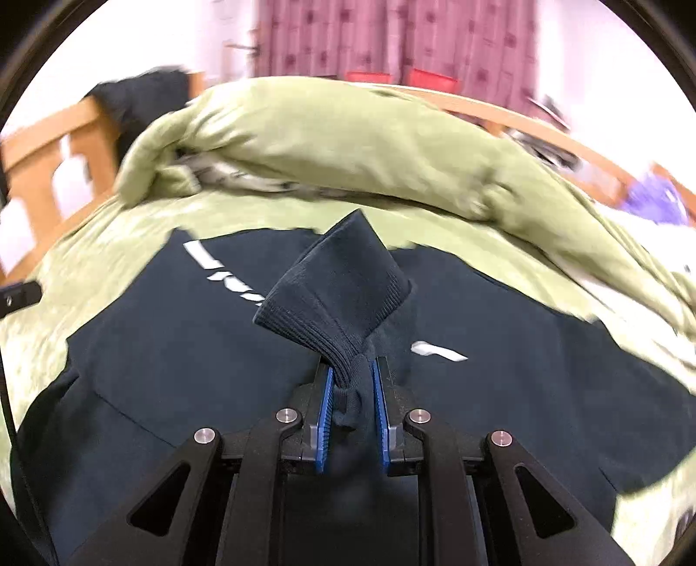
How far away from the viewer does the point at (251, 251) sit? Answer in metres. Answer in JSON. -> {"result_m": 0.335}
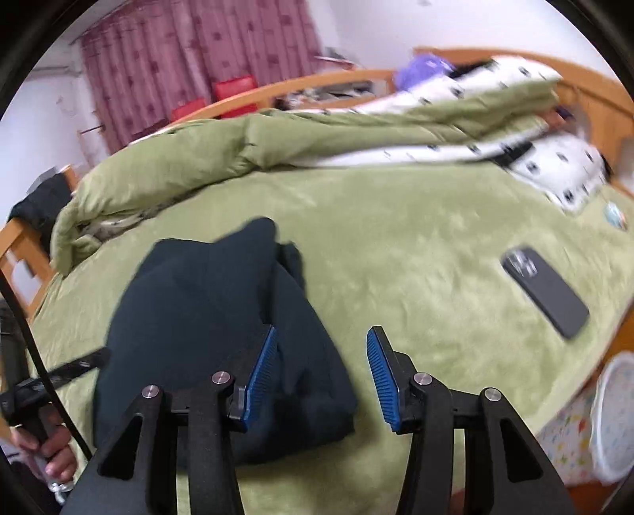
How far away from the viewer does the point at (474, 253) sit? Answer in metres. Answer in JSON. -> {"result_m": 0.269}
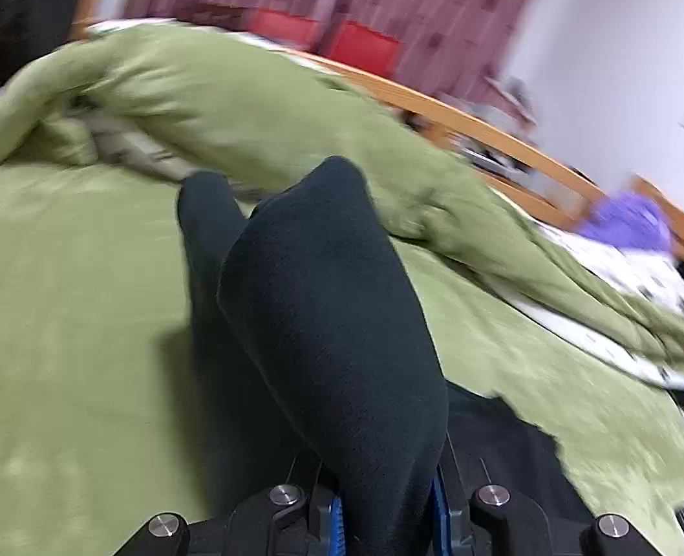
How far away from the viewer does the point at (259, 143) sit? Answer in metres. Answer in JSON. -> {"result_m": 0.601}
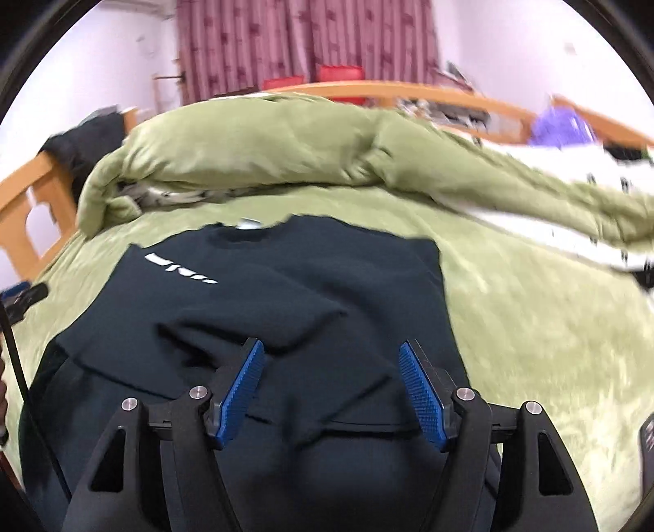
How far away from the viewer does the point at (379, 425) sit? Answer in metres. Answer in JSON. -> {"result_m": 0.151}
